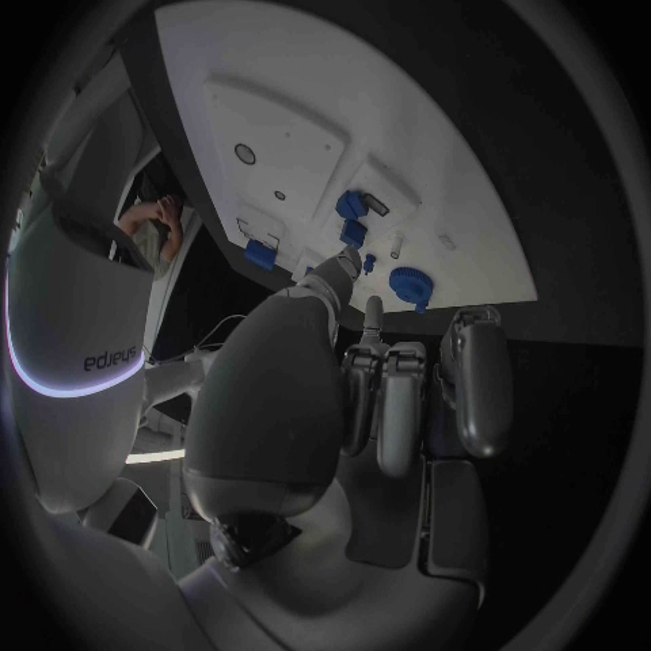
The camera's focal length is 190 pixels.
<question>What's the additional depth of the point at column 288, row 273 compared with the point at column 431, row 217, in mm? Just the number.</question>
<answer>324</answer>
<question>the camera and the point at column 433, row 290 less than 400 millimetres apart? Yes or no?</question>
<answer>Yes.</answer>
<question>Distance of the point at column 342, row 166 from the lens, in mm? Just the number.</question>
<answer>124</answer>
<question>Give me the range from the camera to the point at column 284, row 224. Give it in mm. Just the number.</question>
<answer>235</answer>
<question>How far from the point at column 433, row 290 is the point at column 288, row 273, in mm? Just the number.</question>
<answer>341</answer>
